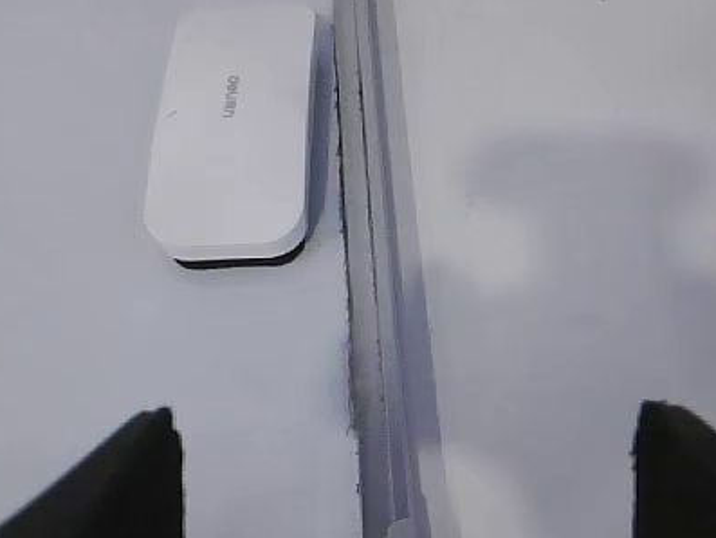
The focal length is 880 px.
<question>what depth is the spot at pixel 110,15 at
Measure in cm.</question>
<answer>It's about 45.4 cm away.</answer>
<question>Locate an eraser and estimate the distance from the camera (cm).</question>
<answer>235,129, 36.4 cm</answer>
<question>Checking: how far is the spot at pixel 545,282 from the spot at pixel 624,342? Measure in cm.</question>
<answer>~3.9 cm</answer>
